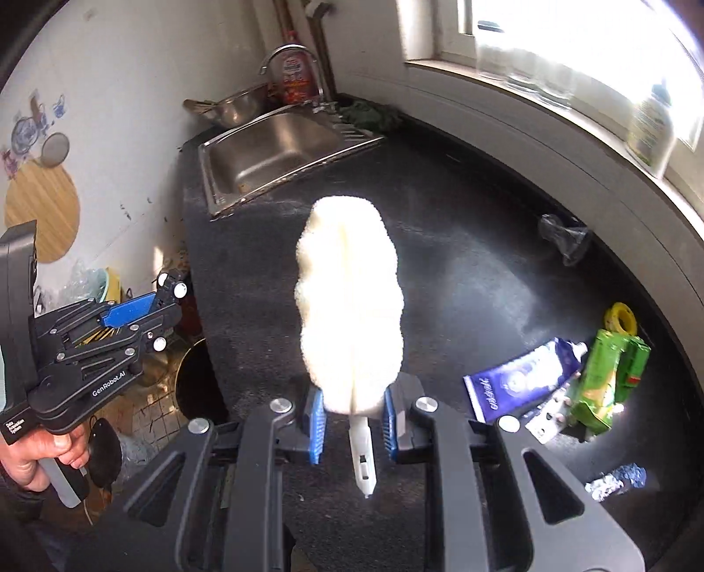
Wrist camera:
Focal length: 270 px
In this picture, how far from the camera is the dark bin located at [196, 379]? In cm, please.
62.7 cm
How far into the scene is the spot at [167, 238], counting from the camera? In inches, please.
41.1 in
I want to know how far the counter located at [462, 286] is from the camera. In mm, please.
307 mm
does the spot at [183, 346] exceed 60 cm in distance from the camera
yes
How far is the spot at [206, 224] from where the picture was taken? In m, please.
0.445 m
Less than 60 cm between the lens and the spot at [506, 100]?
yes
